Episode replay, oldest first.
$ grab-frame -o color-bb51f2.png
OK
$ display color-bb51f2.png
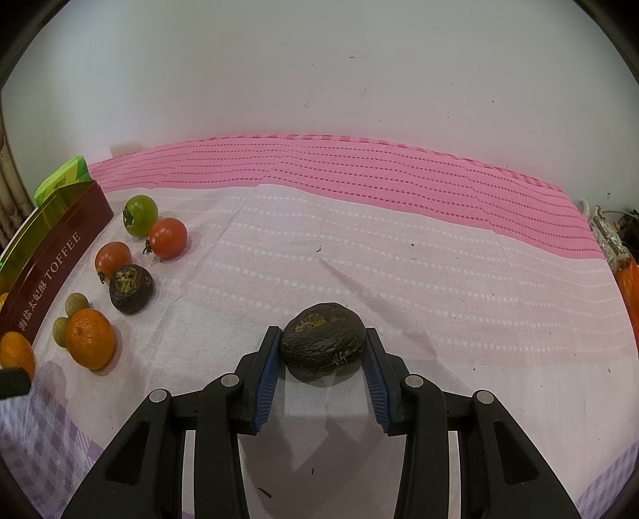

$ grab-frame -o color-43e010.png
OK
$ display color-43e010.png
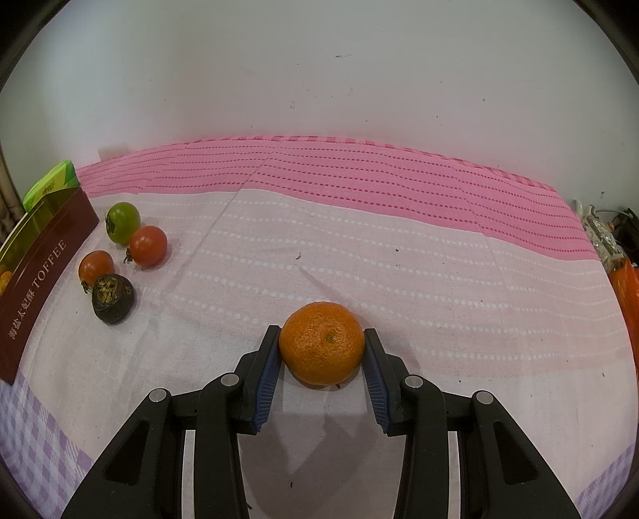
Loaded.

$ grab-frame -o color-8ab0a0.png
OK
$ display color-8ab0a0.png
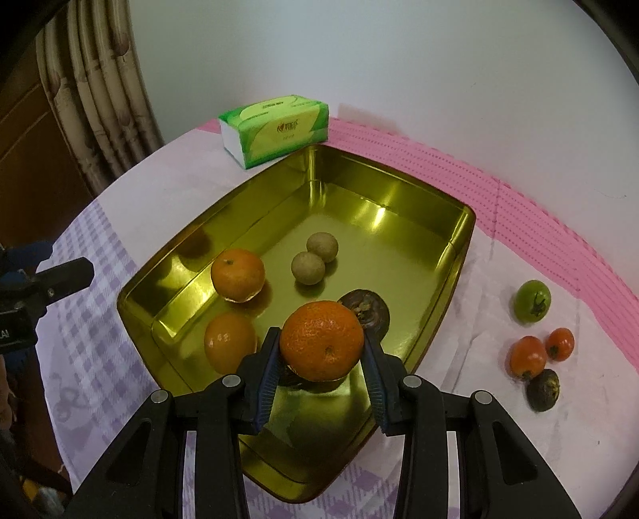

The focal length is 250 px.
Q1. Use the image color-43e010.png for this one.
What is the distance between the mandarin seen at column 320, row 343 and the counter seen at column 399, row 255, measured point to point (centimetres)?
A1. A straight line from the mandarin seen at column 320, row 343 to the counter seen at column 399, row 255 would be 10.1 centimetres long.

